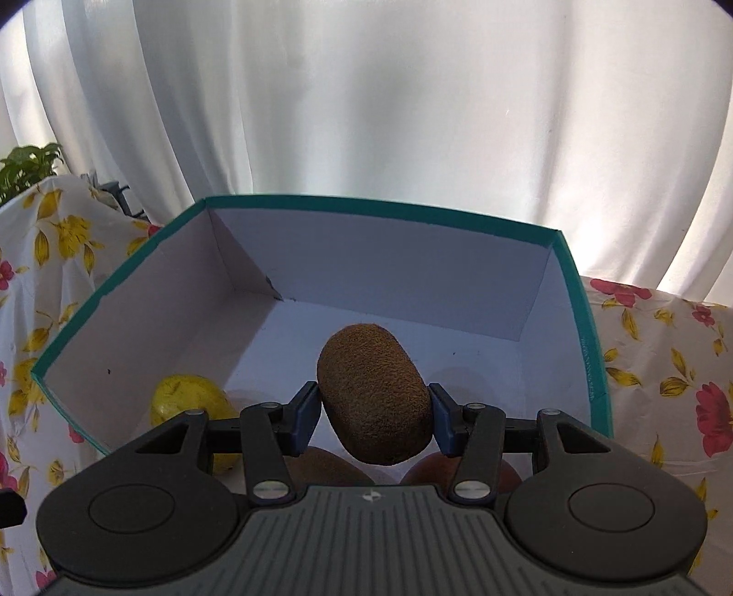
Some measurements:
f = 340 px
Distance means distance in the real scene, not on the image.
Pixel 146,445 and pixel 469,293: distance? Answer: Around 23.0 centimeters
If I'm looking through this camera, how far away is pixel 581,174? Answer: Around 26.0 centimeters
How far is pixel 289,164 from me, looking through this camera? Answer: Around 33.3 centimeters
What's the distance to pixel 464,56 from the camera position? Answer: Around 22.1 centimeters
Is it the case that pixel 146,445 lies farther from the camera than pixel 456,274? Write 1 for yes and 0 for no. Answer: 0
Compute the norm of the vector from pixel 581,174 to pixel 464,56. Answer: Around 15.2 centimeters
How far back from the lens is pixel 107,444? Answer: Around 18.6 centimeters
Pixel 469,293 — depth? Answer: Around 24.9 centimeters
